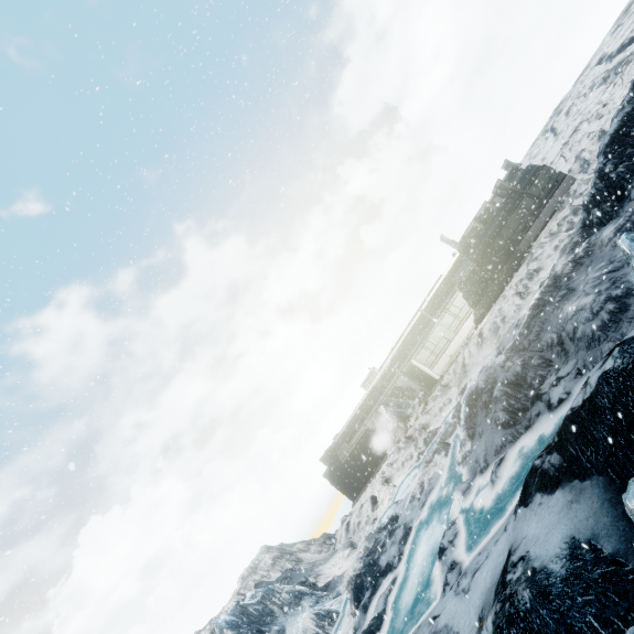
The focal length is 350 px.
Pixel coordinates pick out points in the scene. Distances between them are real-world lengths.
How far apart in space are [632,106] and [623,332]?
12.6 m

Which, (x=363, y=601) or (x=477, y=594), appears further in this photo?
(x=363, y=601)

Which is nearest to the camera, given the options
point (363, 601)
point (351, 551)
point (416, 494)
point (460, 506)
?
point (460, 506)

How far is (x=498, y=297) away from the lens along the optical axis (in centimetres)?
2796

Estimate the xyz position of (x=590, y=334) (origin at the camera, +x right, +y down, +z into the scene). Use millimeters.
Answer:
(8206, 527, 10435)

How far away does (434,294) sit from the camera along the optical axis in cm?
3212

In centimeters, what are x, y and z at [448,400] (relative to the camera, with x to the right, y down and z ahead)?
(938, 594, 2491)

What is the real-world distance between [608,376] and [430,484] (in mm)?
12690

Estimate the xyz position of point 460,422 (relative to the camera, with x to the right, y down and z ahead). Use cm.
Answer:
(816, 598, 1984)

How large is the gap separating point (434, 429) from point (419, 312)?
12.2 metres

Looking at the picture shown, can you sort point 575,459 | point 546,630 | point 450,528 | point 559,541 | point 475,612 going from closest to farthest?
point 546,630 < point 559,541 < point 575,459 < point 475,612 < point 450,528

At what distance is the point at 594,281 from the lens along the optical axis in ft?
40.2

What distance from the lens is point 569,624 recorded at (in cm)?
534

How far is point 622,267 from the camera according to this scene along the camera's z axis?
451 inches

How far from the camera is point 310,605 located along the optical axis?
2208cm

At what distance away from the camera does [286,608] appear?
23.1 m

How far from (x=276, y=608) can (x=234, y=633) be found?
9.29ft

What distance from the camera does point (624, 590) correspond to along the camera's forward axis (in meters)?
5.10

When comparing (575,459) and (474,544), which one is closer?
(575,459)

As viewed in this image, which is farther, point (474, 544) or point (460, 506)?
point (460, 506)

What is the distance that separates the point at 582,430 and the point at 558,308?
7.20 metres

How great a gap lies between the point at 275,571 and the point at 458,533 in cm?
2208

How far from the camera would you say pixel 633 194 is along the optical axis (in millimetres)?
14071
